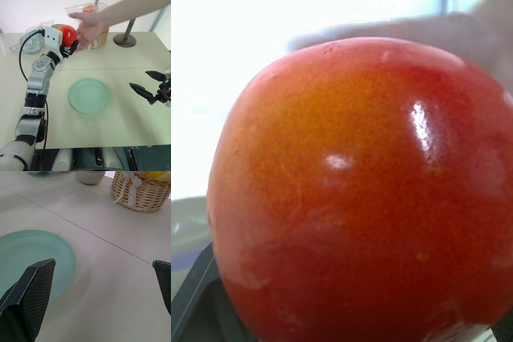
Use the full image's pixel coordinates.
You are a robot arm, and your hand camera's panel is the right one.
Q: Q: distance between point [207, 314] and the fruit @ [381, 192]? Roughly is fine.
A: Between point [207, 314] and the fruit @ [381, 192], the distance is 46 millimeters.
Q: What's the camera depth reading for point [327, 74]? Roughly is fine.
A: The estimated depth of point [327, 74] from the camera is 54 millimeters.
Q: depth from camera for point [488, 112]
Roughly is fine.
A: Measured from the camera, point [488, 112] is 54 millimeters away.
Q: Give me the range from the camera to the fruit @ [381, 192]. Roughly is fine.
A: The camera is separated from the fruit @ [381, 192] by 51 millimeters.
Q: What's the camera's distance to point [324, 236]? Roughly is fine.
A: The range from the camera to point [324, 236] is 51 millimeters.
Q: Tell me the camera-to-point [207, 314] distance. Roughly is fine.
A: The distance between the lens and point [207, 314] is 61 millimeters.
